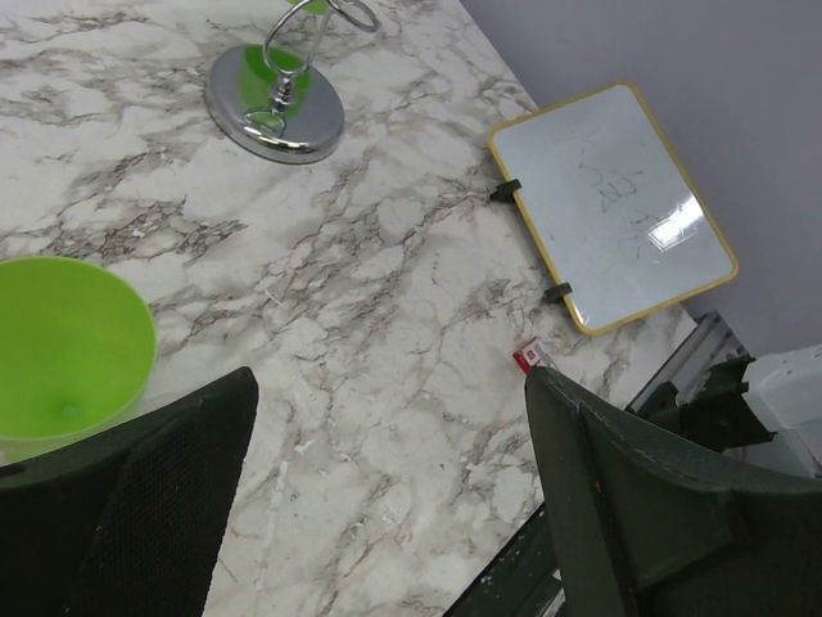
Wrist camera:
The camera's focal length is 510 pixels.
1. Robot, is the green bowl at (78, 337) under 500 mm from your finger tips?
yes
